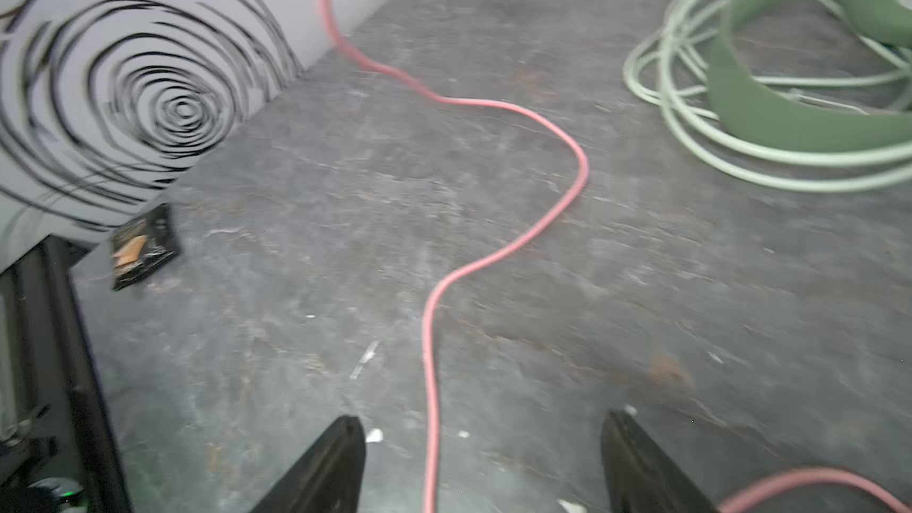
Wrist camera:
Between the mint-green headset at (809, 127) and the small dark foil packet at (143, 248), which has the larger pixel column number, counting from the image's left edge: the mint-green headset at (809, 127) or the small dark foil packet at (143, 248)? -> the mint-green headset
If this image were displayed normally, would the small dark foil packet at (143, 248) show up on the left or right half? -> left
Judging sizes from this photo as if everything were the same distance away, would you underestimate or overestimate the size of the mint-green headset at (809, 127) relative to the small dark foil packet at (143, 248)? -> overestimate
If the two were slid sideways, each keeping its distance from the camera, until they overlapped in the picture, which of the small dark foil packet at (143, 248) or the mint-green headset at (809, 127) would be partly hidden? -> the small dark foil packet
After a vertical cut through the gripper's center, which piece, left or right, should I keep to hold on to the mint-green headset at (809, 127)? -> right
